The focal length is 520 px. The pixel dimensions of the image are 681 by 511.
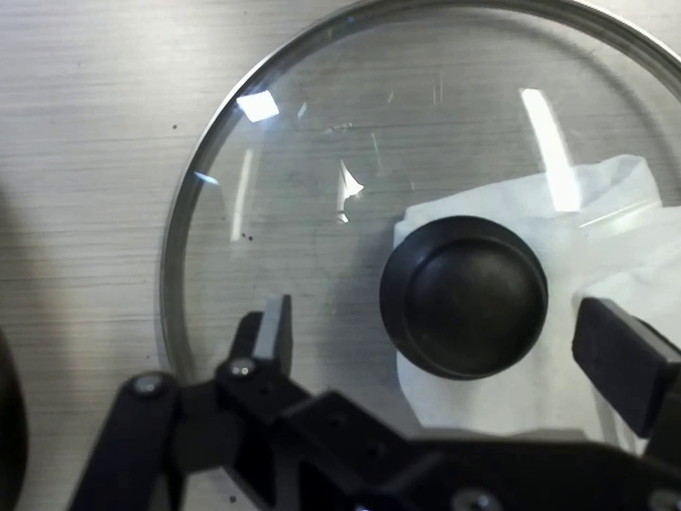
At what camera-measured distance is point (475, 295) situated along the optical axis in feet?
0.58

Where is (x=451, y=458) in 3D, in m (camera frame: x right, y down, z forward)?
(0.018, 0.034, 0.086)

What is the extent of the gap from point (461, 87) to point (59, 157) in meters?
0.18

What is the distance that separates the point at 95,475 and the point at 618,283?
0.652 feet

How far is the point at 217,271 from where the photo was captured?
23.7 centimetres

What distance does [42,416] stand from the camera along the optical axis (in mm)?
243

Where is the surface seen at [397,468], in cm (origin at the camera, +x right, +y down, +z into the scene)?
(0.9, 3.3, 8.1)

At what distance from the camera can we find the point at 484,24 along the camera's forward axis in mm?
228

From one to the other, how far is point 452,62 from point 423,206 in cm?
6.4

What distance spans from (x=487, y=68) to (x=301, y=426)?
0.629ft

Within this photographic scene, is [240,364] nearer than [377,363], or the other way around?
[240,364]

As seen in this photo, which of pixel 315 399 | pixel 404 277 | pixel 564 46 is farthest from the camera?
pixel 564 46

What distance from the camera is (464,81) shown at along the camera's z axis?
0.23 metres

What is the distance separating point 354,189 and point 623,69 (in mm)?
128

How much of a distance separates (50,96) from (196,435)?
7.58 inches

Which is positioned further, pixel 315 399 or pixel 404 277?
pixel 404 277

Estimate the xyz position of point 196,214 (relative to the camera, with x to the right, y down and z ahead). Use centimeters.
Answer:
(-6.6, -1.8, 23.5)

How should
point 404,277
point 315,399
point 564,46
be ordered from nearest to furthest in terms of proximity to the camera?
point 315,399, point 404,277, point 564,46

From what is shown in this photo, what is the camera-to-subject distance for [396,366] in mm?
239

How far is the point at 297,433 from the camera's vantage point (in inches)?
3.54

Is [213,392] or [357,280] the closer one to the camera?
[213,392]

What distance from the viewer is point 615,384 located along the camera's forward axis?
138 millimetres

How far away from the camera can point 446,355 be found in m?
0.18
